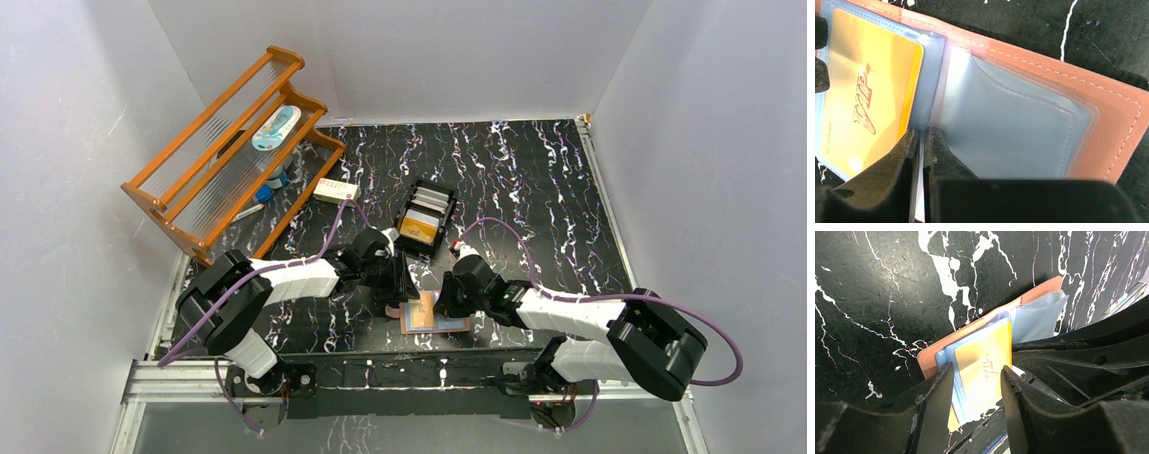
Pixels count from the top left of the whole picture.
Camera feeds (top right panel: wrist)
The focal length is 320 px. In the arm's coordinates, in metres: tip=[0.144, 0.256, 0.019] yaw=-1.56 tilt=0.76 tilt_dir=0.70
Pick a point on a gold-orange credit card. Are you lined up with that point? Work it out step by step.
Gold-orange credit card: pixel (867, 93)
Spot straight below the gripper: (929, 129)
Gap right in the image ~ -0.026 m
Gap up in the image ~ 0.017 m
Image right, in the arm's axes = (cos(yaw), sin(yaw)) = (cos(-1.56), sin(-1.56)) = (0.011, -1.000)
Image up, in the arm's axes = (-sin(yaw), cos(yaw)) = (1.000, 0.011)
Move = gap right * image right + gap up * image up = -0.026 * (0.011, -1.000) + 0.017 * (1.000, 0.011) = (0.017, 0.026) m
New position = tip + move = (0.144, 0.256) + (0.017, 0.026) = (0.161, 0.282) m
Length of the move = sqrt(0.017**2 + 0.026**2) = 0.031 m
Lined up (within 0.02 m)? 0.031 >= 0.02, so no
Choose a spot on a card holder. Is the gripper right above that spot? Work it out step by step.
Card holder: pixel (1114, 114)
Spot straight below the gripper: (929, 129)
Gap right in the image ~ 0.076 m
Gap up in the image ~ 0.022 m
Image right, in the arm's axes = (cos(yaw), sin(yaw)) = (cos(-1.56), sin(-1.56)) = (0.011, -1.000)
Image up, in the arm's axes = (-sin(yaw), cos(yaw)) = (1.000, 0.011)
Move = gap right * image right + gap up * image up = 0.076 * (0.011, -1.000) + 0.022 * (1.000, 0.011) = (0.023, -0.076) m
New position = tip + move = (0.144, 0.256) + (0.023, -0.076) = (0.167, 0.180) m
Length of the move = sqrt(0.023**2 + (-0.076)**2) = 0.079 m
Lined up (within 0.02 m)? 0.079 >= 0.02, so no
